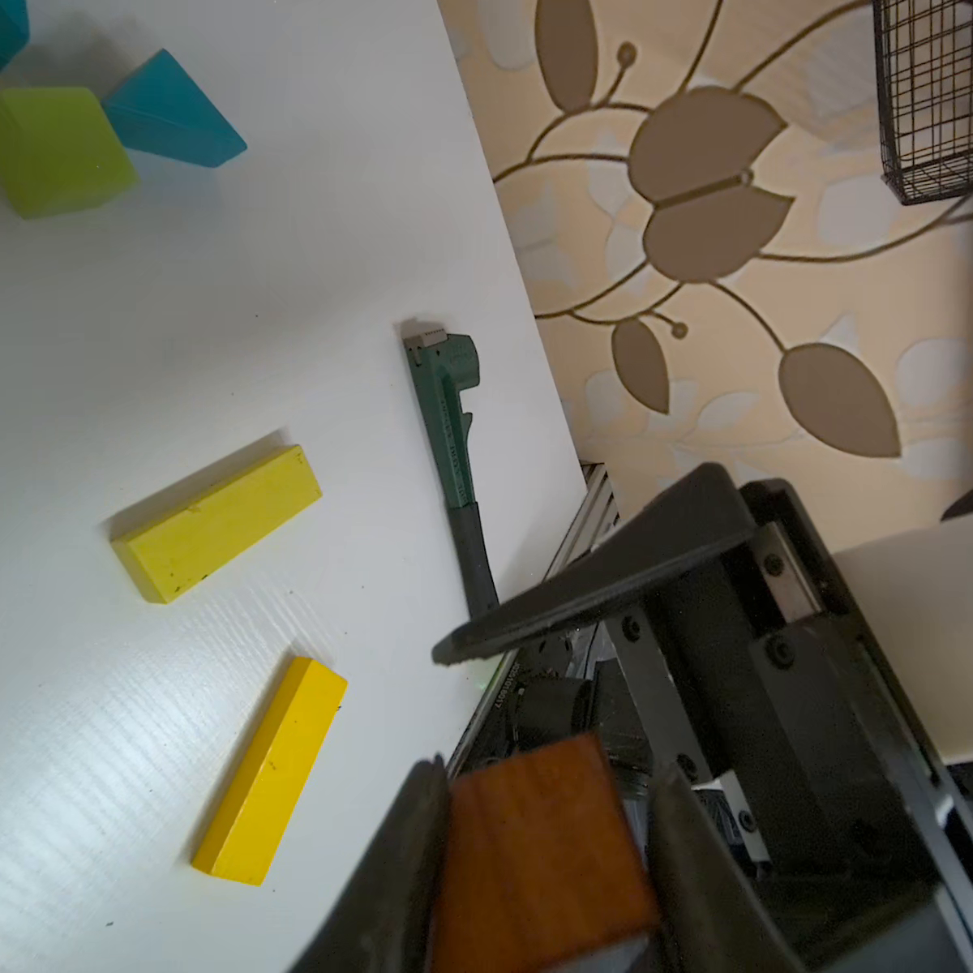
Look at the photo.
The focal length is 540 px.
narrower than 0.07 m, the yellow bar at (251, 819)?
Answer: Yes.
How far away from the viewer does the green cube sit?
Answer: 0.184 m.
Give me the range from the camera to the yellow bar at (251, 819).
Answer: 0.243 m.
